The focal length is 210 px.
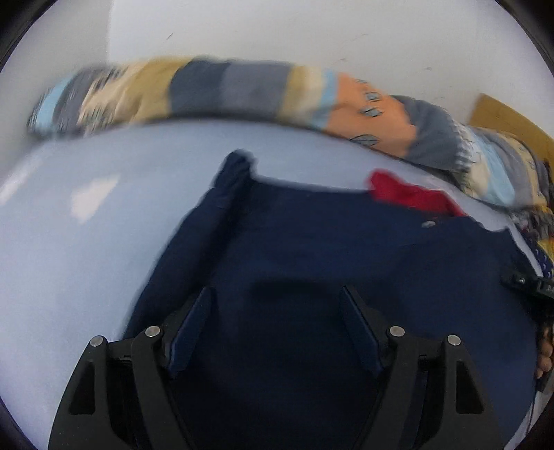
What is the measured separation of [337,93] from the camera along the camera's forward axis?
326 mm

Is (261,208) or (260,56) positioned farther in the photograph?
(260,56)

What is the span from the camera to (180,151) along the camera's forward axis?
277 millimetres

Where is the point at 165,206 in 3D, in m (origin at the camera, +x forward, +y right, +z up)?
(0.190, -0.108, 0.025)

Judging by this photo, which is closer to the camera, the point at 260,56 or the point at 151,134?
the point at 151,134

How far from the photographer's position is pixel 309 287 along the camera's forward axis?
0.389 ft

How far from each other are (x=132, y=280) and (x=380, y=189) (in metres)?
0.253

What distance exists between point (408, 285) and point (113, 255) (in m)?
0.230

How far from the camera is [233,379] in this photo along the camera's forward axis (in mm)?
82

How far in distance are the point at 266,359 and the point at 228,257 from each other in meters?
0.065

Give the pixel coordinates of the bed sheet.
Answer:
(87, 225)

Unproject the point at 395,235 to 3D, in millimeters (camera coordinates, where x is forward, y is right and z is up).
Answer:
(164, 103, -4)

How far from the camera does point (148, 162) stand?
0.249 metres

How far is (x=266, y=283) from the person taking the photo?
118mm

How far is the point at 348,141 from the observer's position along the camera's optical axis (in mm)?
387

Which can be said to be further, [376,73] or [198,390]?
[376,73]

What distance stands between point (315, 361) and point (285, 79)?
0.408 m

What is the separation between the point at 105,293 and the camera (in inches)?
4.59
